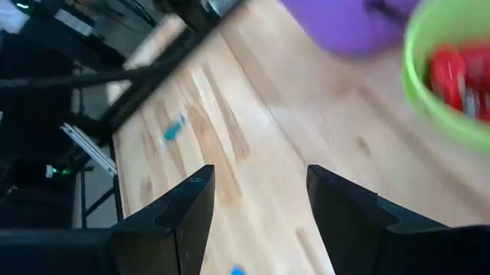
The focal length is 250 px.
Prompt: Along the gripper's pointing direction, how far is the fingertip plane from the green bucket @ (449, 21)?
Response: 132 mm

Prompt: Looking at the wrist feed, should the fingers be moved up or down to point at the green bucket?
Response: up

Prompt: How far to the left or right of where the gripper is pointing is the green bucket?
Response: 162 mm right

